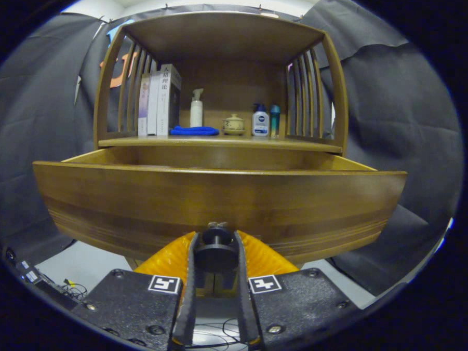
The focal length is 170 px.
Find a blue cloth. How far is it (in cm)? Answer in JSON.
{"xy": [201, 131], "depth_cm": 48.5}
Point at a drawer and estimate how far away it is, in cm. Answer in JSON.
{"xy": [132, 196], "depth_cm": 13.9}
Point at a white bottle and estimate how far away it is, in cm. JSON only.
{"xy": [196, 103], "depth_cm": 55.2}
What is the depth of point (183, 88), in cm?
57.6
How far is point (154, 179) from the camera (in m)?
0.14
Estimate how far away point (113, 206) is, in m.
0.14
